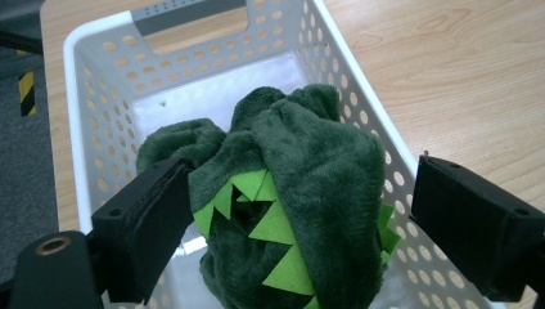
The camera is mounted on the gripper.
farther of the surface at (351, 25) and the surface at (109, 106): the surface at (351, 25)
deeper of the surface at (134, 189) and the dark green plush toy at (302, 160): the dark green plush toy at (302, 160)
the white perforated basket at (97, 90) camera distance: 7.5 in
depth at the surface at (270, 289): 4.5 in
